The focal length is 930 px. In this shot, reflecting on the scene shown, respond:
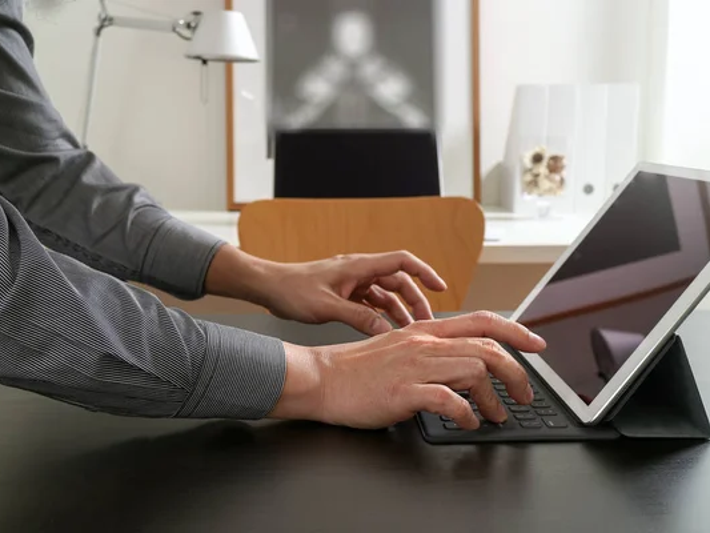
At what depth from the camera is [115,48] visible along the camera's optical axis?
270 cm

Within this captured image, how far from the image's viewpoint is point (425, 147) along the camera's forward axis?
2.37 metres

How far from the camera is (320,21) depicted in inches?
106

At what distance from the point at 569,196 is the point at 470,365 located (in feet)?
6.54

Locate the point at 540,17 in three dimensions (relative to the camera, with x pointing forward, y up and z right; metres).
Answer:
(2.75, 0.74, 0.55)

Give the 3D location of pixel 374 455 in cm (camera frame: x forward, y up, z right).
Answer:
(59, -12, 1)

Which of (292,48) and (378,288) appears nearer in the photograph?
(378,288)

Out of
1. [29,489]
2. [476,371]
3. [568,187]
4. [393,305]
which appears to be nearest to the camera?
[29,489]

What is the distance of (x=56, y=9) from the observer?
5.71 feet

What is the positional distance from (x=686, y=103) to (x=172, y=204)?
148cm

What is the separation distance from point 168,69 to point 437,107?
31.3 inches

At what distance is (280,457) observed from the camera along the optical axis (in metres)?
0.59

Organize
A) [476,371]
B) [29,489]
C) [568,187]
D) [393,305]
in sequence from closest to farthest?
[29,489], [476,371], [393,305], [568,187]

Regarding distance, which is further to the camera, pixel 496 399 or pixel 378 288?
pixel 378 288

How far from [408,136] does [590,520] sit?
1942 millimetres

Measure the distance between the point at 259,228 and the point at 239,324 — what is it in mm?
689

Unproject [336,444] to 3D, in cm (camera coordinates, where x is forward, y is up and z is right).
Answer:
(62, -12, -1)

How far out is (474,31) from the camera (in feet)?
8.84

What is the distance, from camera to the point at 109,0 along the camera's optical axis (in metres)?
2.69

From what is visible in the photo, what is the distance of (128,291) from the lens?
62cm

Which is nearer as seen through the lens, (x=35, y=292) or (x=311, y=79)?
(x=35, y=292)

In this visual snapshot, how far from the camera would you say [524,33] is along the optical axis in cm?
275

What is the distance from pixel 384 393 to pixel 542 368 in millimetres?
174
